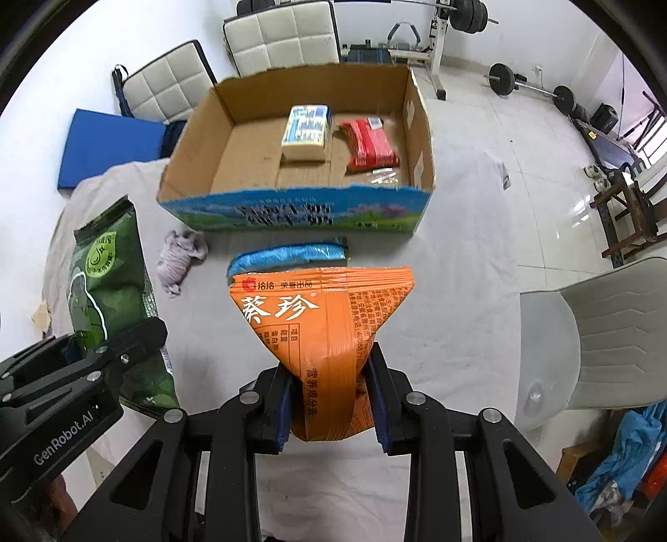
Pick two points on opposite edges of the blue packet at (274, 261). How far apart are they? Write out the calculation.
Actual size ≈ 16.8 cm
Edge pixels: (227, 269), (347, 250)
Apparent size = √((347 - 227)² + (269 - 250)²) = 121 px
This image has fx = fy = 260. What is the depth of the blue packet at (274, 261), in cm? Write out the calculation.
Distance = focal length · actual size / apparent size = 260 · 16.8 / 121 = 36.1 cm
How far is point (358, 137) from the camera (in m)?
0.34
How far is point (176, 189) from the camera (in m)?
0.31
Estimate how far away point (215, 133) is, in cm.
37.9
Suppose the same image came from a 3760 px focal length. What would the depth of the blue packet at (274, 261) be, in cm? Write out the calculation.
Distance = focal length · actual size / apparent size = 3760 · 16.8 / 121 = 522.0 cm
